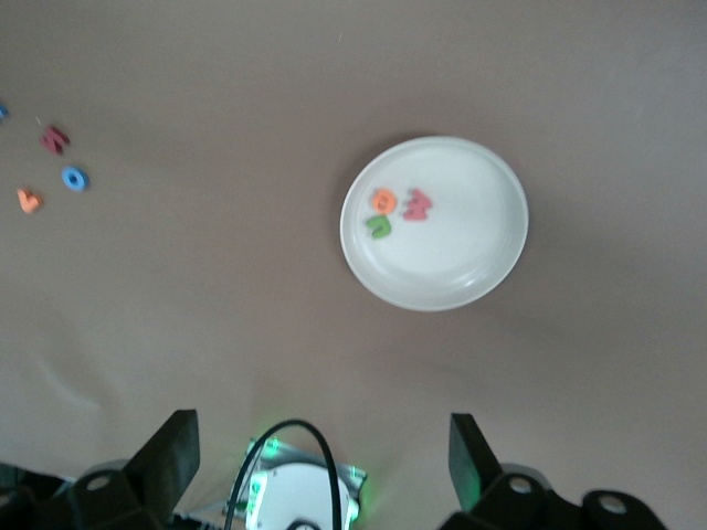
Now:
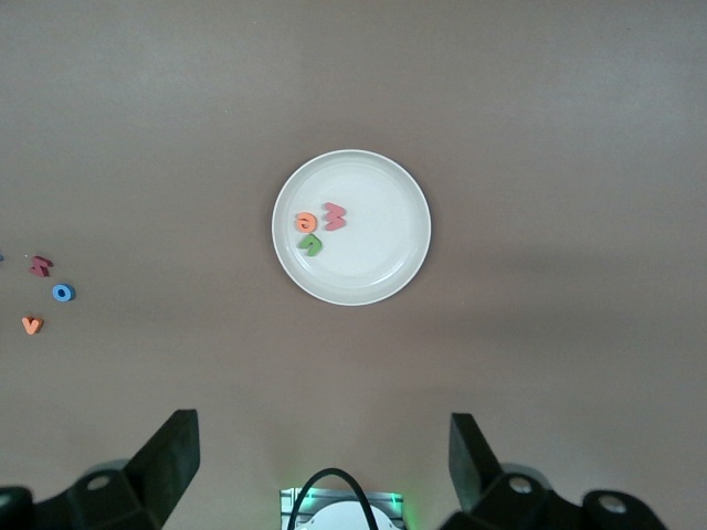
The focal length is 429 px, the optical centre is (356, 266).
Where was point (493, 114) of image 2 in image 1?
[641, 159]
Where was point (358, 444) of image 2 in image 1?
[345, 421]
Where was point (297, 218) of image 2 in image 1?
[376, 193]
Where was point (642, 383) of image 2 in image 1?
[633, 454]
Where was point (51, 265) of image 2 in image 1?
[68, 144]
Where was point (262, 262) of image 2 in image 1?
[317, 224]
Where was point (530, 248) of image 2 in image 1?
[601, 307]
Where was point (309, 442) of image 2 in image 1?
[298, 405]
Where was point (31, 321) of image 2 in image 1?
[28, 197]
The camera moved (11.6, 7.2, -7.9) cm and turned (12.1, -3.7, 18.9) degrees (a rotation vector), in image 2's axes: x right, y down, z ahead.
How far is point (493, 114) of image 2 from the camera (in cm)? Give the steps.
Match in image 1: (641, 159)
Lens distortion: small
Without the rotation = (641, 159) rotated by (-12.1, 3.7, -18.9) degrees = (630, 159)
Disparity in x = 630 - 493 = 137 px
Pixels from centre = 630 - 356 = 274 px
Depth = (focal length * move right - pixels from centre * move ahead) / disparity = (429 * 11.6 - 274 * (-7.9)) / 137 = (4976.4 - (-2164.6)) / 137 = 7141 / 137 = 52.1 cm
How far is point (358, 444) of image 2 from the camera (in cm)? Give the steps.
Match in image 1: (345, 421)
Lens distortion: small
Without the rotation = (345, 421) rotated by (-12.1, 3.7, -18.9) degrees = (445, 523)
Disparity in x = 445 - 358 = 87 px
Pixels from centre = 445 - 356 = 89 px
Depth = (focal length * move right - pixels from centre * move ahead) / disparity = (429 * 11.6 - 89 * (-7.9)) / 87 = (4976.4 - (-703.1)) / 87 = 5679.5 / 87 = 65.3 cm
